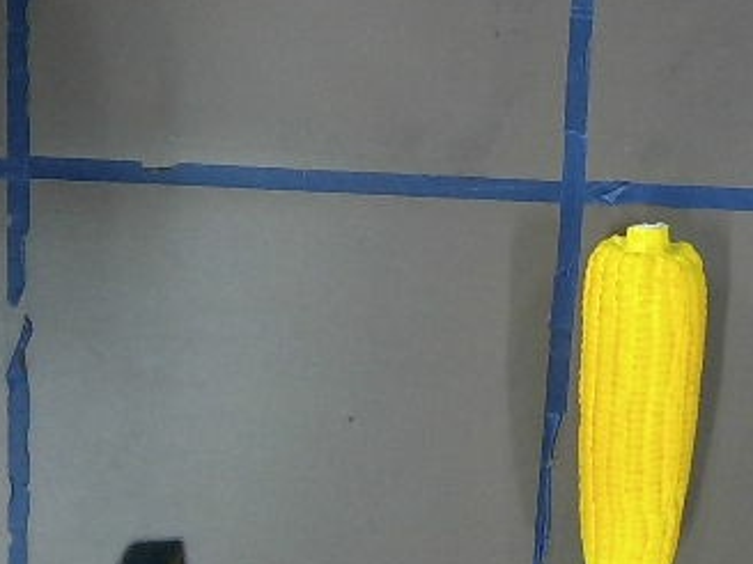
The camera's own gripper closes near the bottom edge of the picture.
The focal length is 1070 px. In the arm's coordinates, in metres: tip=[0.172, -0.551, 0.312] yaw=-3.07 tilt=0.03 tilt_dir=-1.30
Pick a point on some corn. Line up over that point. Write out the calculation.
Corn: at (643, 315)
Where the gripper would land: (465, 254)
Error right in the image ≈ 0.070 m
Error up in the image ≈ -0.019 m
Image right, in the arm's axes = (cos(yaw), sin(yaw)) = (cos(-3.07), sin(-3.07)) = (-0.997, -0.072)
Image up, in the arm's axes = (-sin(yaw), cos(yaw)) = (0.072, -0.997)
Move = error right · image right + error up · image up = 0.070 · (-0.997, -0.072) + (-0.019) · (0.072, -0.997) = (-0.071, 0.014) m
Target = tip + move = (0.172, -0.551) + (-0.071, 0.014) = (0.101, -0.537) m
Length of the move = √((-0.071)² + 0.014²) = 0.072 m
Lined up before the move (within 0.02 m)? 0.072 ≥ 0.02, so no
